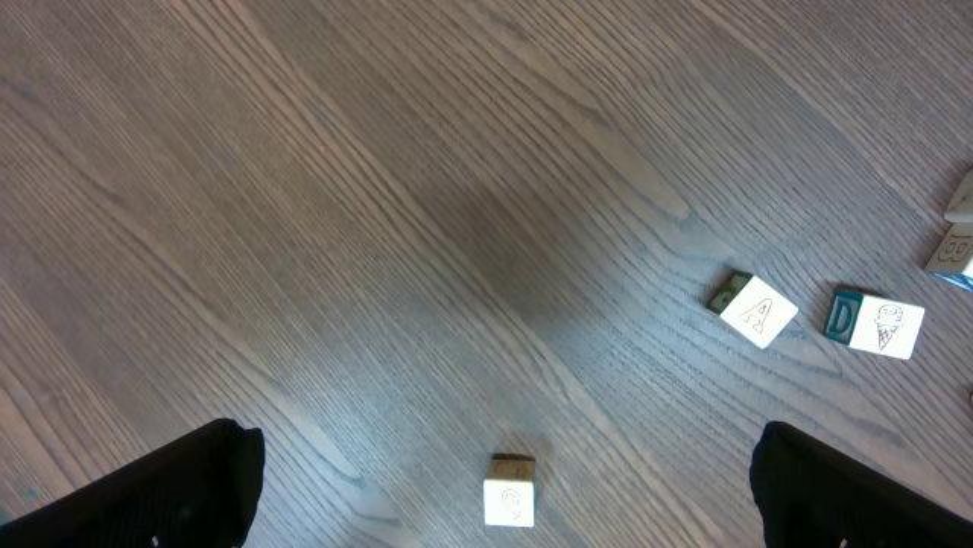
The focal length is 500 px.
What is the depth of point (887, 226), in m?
0.281
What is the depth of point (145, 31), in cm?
34.2
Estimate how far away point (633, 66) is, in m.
0.295
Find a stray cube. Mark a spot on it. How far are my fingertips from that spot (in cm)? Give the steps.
Where the fingertips would meet: pixel (483, 450), depth ~ 9.5 cm
Stray cube: pixel (508, 484), depth ~ 30.1 cm
Forward = object depth - fingertip depth = 30.1 - 9.5 = 20.6 cm
Right of the fingertips ~ 1.3 cm
Down from the fingertips ~ 9.4 cm
Straight-line distance = sqrt(forward**2 + right**2 + down**2) = sqrt(20.6**2 + 1.3**2 + 9.4**2) = 22.7 cm
